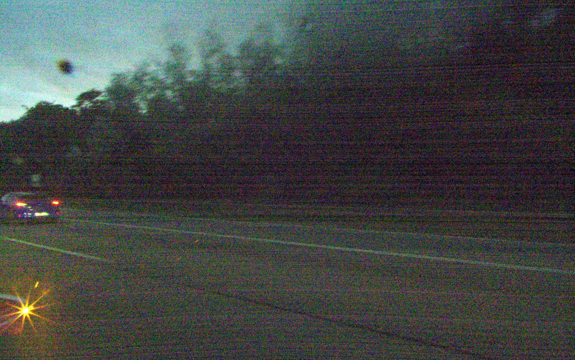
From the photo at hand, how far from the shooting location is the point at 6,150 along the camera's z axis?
186 ft

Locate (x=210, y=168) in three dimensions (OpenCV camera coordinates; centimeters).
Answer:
(-779, -168, 2973)

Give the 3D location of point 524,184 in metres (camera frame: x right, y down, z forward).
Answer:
(12.74, -0.05, 15.83)

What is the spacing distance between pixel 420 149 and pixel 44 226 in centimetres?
2115

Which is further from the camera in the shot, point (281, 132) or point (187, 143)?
point (187, 143)

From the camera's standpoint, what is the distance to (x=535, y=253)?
7244mm

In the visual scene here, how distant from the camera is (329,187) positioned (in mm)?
21495

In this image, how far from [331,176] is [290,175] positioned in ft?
13.0

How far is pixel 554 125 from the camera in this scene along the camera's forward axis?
16.5 meters

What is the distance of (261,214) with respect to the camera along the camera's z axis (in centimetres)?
1504

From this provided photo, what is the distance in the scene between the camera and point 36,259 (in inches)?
254

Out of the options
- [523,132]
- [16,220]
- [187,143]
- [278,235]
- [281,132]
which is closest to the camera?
[278,235]

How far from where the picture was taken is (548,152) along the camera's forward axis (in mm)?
16090

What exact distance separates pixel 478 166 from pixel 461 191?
599 cm

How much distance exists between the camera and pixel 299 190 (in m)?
26.0

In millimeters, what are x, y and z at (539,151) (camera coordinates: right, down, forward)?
(13066, -1710, 15250)

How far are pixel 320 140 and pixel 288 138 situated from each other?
4.35m

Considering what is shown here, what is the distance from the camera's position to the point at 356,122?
2384 cm

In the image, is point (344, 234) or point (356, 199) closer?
point (344, 234)

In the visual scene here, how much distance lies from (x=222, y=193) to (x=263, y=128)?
7.98 m

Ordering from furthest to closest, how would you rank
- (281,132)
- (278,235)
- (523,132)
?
1. (281,132)
2. (523,132)
3. (278,235)

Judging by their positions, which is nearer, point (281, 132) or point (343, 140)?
point (343, 140)

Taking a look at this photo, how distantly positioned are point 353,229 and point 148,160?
30.7 m
